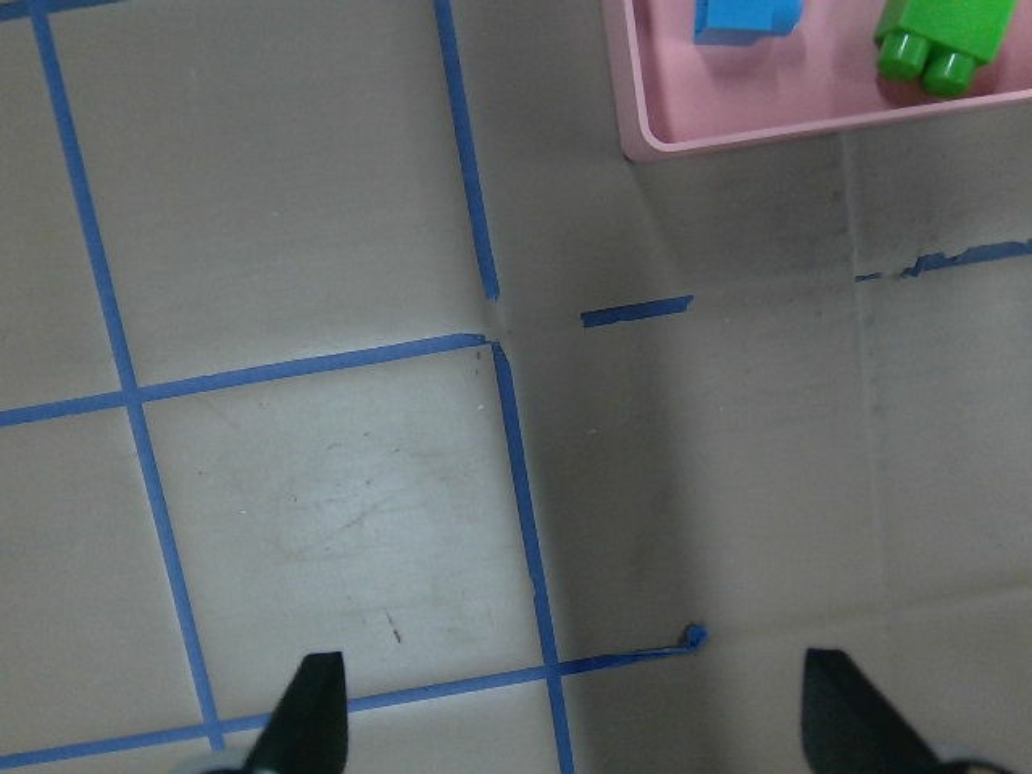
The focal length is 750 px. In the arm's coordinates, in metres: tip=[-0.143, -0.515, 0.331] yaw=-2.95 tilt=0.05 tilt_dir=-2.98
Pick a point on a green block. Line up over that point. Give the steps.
Green block: pixel (940, 41)
Spot straight below the gripper: (519, 418)
Gap right in the picture ≈ 0.248 m
Gap up in the picture ≈ 0.224 m
Picture right, in the arm's axes = (cos(yaw), sin(yaw)) = (cos(-2.95), sin(-2.95)) = (-0.982, -0.190)
Picture up, in the arm's axes = (-sin(yaw), cos(yaw)) = (0.190, -0.982)
Move = gap right × picture right + gap up × picture up = 0.248 × (-0.982, -0.190) + 0.224 × (0.190, -0.982) = (-0.201, -0.267) m
Target = tip + move = (-0.143, -0.515) + (-0.201, -0.267) = (-0.344, -0.782) m
Length of the move = √((-0.201)² + (-0.267)²) = 0.334 m
Lined up before moving (within 0.02 m)? 0.334 ≥ 0.02, so no
